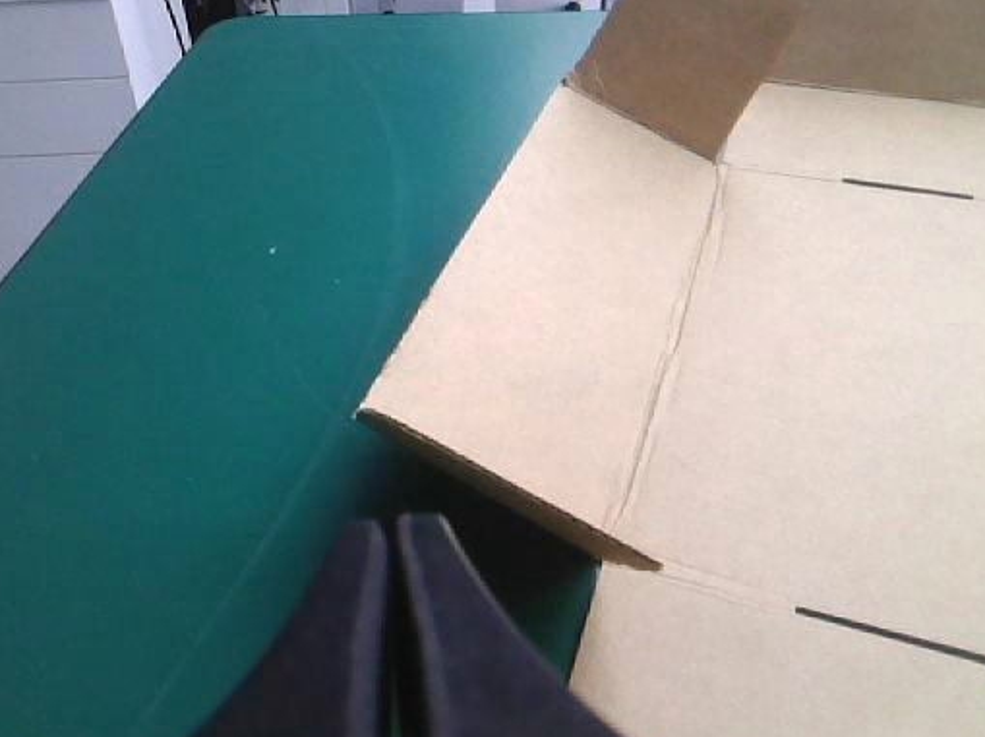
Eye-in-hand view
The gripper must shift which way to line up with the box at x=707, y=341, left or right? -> Looks like right.
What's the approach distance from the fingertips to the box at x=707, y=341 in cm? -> Roughly 28.0 cm.
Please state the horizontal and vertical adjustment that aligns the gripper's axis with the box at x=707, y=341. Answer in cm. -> You'd move 14.1 cm to the right and 7.5 cm down.
